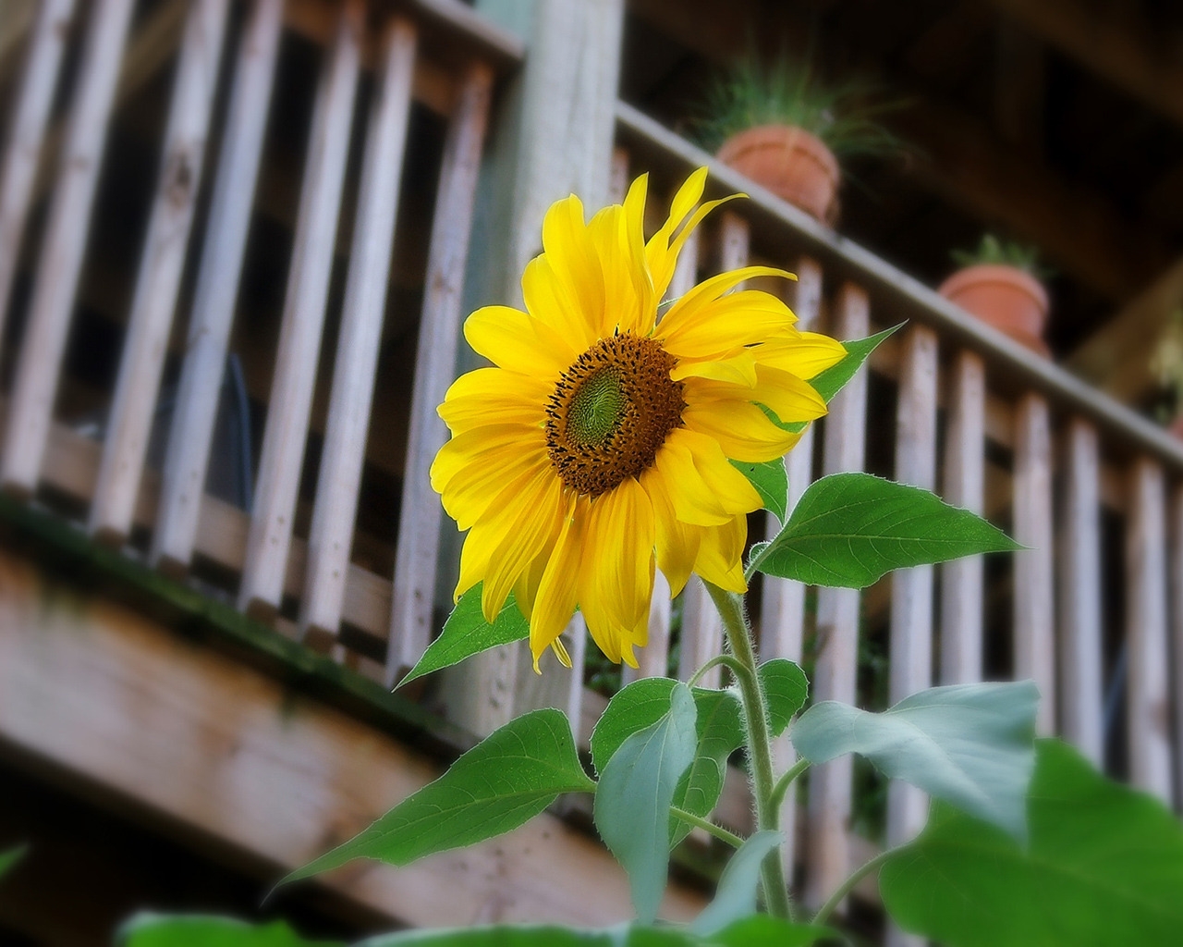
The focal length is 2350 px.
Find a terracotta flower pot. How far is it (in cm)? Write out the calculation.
Position in the image: (786, 166)
Opposite edges: (732, 135), (835, 194)
Size in pixels = √((835 - 732)² + (194 - 135)²) = 119 px
Physical size ≈ 18.5 cm
Distance from the camera = focal length · physical size / size in pixels = 2350 · 18.5 / 119 = 365.3 cm
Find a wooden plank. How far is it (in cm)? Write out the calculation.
Position in the image: (839, 624)
Opposite edges: (820, 903), (853, 288)
Size in pixels = √((853 - 820)² + (903 - 288)²) = 616 px
Physical size ≈ 82.1 cm
Distance from the camera = focal length · physical size / size in pixels = 2350 · 82.1 / 616 = 313.2 cm
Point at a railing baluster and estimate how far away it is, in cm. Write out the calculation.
Position in the image: (358, 335)
Opposite edges: (320, 629), (400, 18)
Size in pixels = √((400 - 320)² + (629 - 18)²) = 616 px
Physical size ≈ 77.4 cm
Distance from the camera = focal length · physical size / size in pixels = 2350 · 77.4 / 616 = 295.3 cm
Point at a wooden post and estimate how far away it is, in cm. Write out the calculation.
Position in the image: (774, 588)
Opposite edges: (788, 878), (807, 257)
Size in pixels = √((807 - 788)² + (878 - 257)²) = 621 px
Physical size ≈ 82.2 cm
Distance from the camera = focal length · physical size / size in pixels = 2350 · 82.2 / 621 = 311.1 cm
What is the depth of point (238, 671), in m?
2.648
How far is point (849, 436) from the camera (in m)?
3.302
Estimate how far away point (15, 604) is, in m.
2.541
